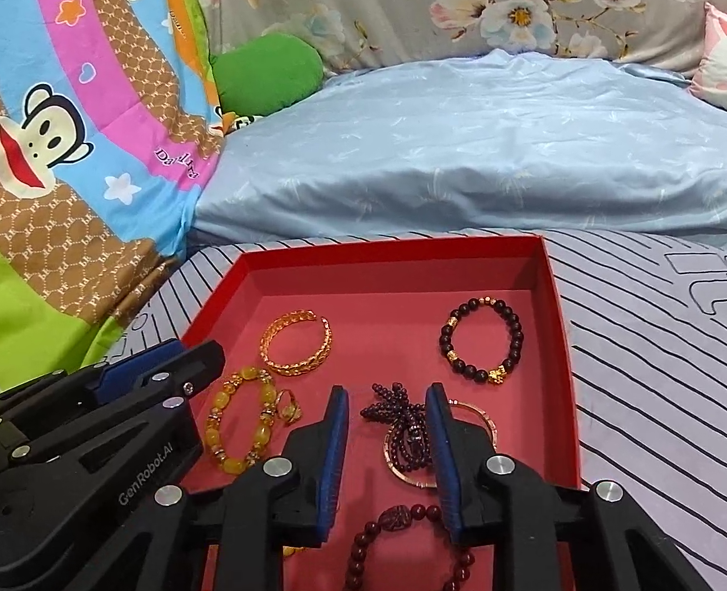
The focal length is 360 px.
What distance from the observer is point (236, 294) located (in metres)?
0.29

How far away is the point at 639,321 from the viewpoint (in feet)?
0.66

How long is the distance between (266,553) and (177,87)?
2.729 feet

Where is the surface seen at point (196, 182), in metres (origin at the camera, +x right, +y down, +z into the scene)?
(-0.274, -0.186, 0.533)

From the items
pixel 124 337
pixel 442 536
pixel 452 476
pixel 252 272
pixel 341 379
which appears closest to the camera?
pixel 452 476

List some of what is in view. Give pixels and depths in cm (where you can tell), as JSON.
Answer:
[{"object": "gold cuff", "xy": [298, 343], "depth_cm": 27.0}, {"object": "tangled purple bead strand", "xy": [404, 430]}]

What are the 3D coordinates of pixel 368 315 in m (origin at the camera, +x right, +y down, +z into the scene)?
(0.004, 0.015, 0.274)

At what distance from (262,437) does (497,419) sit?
0.466ft

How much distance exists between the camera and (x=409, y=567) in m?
0.14

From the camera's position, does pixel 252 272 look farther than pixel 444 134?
No

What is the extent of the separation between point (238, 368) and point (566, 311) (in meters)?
0.24

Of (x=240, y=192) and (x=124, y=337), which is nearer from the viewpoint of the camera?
(x=124, y=337)

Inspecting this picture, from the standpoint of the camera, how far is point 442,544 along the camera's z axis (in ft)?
0.47

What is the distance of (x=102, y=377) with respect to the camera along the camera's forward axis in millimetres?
123

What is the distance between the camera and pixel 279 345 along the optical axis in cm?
27.4

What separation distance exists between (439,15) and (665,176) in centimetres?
86.6

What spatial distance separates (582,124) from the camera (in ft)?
1.36

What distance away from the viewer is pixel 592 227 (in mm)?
339
